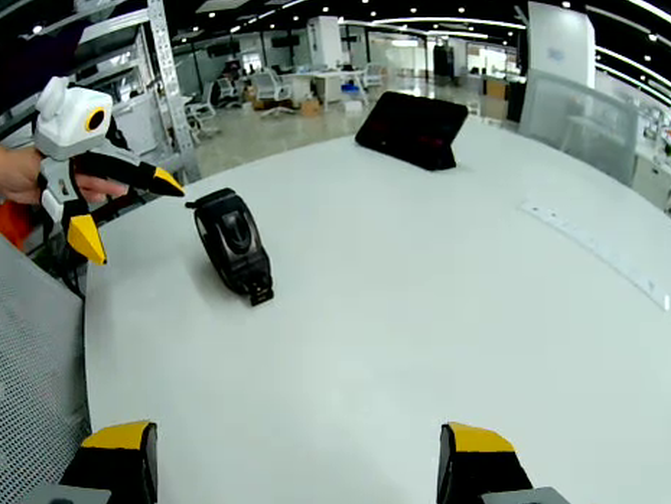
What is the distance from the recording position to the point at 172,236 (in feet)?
1.212

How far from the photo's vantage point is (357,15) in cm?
461.6

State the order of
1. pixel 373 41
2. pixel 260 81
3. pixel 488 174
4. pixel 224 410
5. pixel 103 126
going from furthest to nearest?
1. pixel 373 41
2. pixel 260 81
3. pixel 488 174
4. pixel 103 126
5. pixel 224 410

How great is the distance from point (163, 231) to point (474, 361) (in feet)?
1.336

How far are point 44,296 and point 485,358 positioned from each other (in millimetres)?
432

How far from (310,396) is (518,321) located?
192 millimetres

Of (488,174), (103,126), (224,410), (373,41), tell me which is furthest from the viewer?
(373,41)

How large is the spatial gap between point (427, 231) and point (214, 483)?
320 mm

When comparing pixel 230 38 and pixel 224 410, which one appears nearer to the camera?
pixel 224 410

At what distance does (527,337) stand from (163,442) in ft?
0.981

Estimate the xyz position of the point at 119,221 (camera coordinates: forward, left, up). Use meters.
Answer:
(0.437, 0.375, 0.061)

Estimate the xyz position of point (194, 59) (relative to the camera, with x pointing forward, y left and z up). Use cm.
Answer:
(433.1, 241.8, 357.7)

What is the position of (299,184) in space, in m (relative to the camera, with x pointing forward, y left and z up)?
(0.461, 0.054, 0.105)

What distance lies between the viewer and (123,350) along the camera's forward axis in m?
0.218

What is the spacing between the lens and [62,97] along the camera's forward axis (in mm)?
175

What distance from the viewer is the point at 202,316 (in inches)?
9.86

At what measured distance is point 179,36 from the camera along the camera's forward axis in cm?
396.3

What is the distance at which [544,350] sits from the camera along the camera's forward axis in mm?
209

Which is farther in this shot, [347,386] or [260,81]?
[260,81]

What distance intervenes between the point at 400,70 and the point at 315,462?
20.268 feet

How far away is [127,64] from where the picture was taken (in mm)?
1463

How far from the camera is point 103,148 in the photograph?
0.256 m

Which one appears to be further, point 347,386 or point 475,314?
point 475,314
